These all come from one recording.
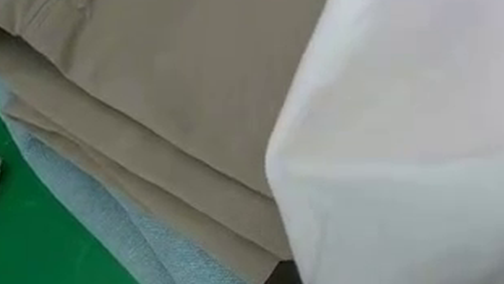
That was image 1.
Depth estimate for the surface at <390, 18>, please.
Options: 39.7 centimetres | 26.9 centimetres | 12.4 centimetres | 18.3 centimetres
12.4 centimetres
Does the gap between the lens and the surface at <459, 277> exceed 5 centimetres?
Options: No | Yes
Yes
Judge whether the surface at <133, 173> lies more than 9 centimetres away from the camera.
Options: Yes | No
Yes
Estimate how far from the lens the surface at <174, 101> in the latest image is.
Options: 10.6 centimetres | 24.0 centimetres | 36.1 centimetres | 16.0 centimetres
16.0 centimetres
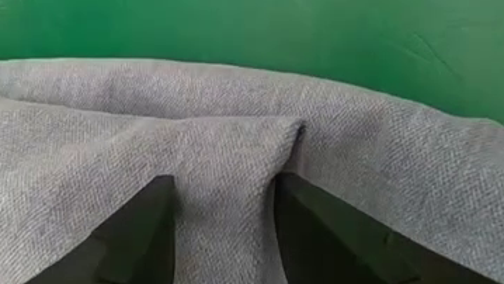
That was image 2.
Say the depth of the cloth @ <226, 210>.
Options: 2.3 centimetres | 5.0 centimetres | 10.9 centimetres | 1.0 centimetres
10.9 centimetres
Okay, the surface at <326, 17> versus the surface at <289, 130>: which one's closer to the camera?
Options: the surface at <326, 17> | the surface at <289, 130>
the surface at <289, 130>
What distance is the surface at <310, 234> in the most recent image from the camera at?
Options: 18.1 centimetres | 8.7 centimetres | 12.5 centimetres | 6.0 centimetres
8.7 centimetres
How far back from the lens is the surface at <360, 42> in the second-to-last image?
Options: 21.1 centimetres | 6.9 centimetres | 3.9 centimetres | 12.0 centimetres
12.0 centimetres
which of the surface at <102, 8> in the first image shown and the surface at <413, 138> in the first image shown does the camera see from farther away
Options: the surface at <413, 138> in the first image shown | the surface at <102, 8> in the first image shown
the surface at <102, 8> in the first image shown
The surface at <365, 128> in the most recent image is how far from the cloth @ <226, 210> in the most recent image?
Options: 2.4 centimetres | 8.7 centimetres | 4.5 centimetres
4.5 centimetres
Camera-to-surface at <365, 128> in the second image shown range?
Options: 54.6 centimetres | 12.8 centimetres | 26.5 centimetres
12.8 centimetres
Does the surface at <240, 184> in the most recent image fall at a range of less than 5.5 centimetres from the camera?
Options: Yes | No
No
